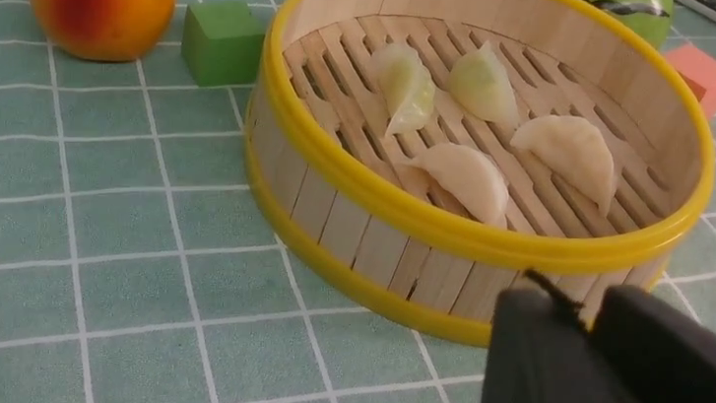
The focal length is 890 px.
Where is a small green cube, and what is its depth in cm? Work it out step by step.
Location: (222, 41)
Endpoints: (223, 2), (223, 85)
Size in pixels = 85 - 2 = 83 px
Physical size ≈ 4.7 cm
Depth = focal length × physical size / size in pixels = 890 × 4.7 / 83 = 50.4 cm
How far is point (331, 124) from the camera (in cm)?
44.3
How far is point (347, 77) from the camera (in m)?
0.48
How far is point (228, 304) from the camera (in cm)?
38.8
